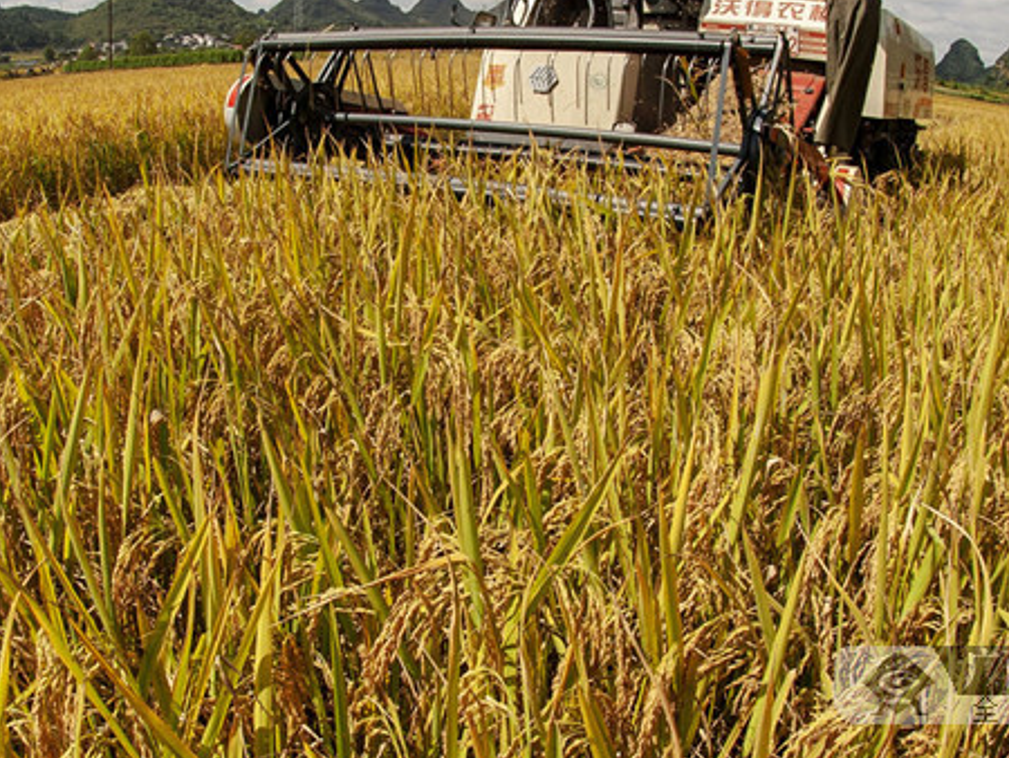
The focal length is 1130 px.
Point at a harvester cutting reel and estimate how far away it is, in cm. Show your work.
Location: (519, 108)
Endpoints: (227, 104), (788, 117)
Span in pixels = √((788 - 227)² + (117 - 104)²) = 561 px
Real span ≈ 204.5 cm
Depth = focal length × real span / span in pixels = 1130 × 204.5 / 561 = 411.9 cm
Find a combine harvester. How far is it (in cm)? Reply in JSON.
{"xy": [644, 72], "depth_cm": 429.5}
